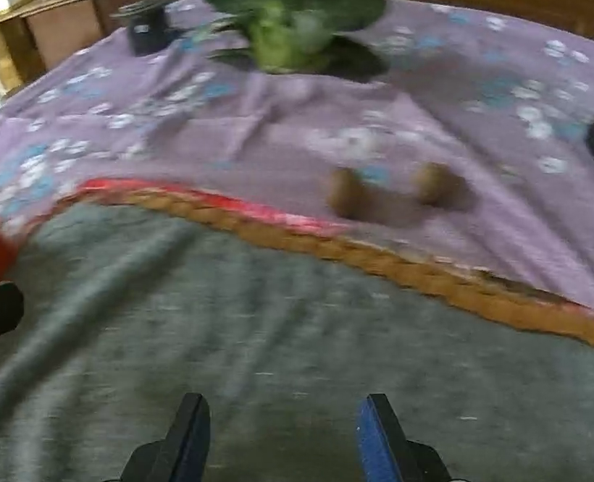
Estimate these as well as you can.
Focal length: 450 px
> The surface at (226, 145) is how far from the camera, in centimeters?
30.6 cm
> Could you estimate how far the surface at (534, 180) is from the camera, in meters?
0.253 m
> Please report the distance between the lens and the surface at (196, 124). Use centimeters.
33.6 cm
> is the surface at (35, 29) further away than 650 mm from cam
Yes
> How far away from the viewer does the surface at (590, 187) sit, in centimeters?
24.4 cm
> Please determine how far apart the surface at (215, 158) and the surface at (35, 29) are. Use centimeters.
169.5 cm
